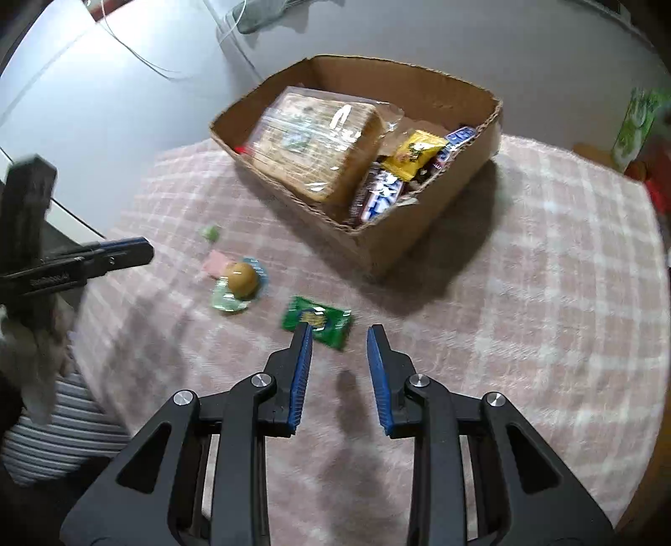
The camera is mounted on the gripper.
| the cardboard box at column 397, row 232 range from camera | 14.9 cm |
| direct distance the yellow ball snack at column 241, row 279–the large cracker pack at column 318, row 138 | 12.4 cm |
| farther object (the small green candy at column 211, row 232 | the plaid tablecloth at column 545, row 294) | The small green candy |
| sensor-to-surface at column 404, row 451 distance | 11.9 cm |
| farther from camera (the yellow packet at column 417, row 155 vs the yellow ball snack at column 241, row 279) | The yellow ball snack |
